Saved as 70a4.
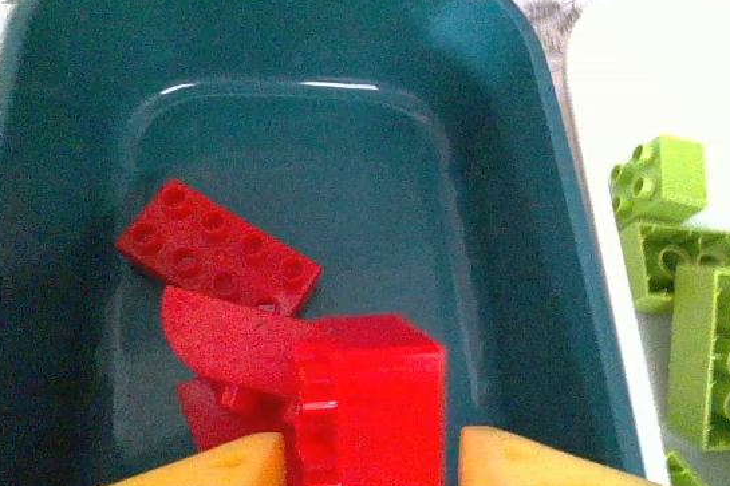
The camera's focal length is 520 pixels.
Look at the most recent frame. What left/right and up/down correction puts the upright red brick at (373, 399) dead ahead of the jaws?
left by 0.0 centimetres and up by 1.4 centimetres
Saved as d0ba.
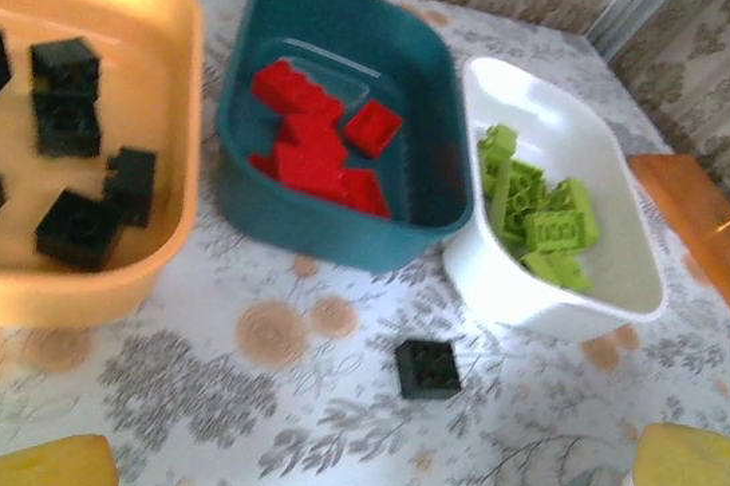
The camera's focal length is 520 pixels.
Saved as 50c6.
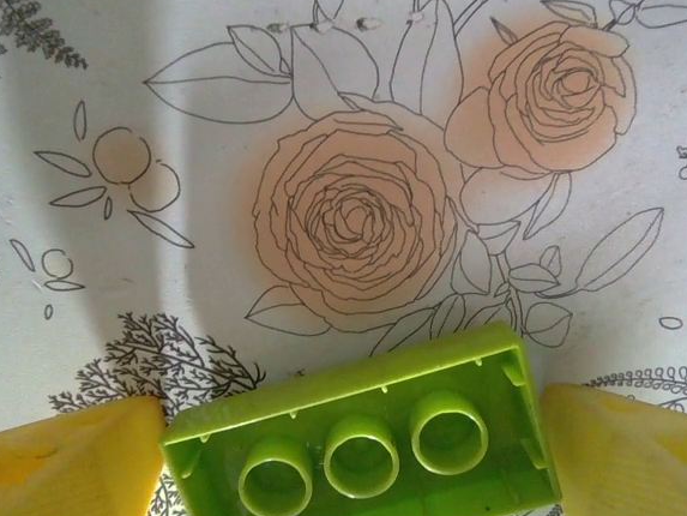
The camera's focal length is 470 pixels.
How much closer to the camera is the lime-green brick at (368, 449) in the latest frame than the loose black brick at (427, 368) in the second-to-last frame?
21.6 centimetres
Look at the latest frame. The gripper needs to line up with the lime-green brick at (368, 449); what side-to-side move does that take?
right by 0.3 centimetres
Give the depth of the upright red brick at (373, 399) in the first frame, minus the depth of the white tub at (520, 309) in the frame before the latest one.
-25.8 centimetres
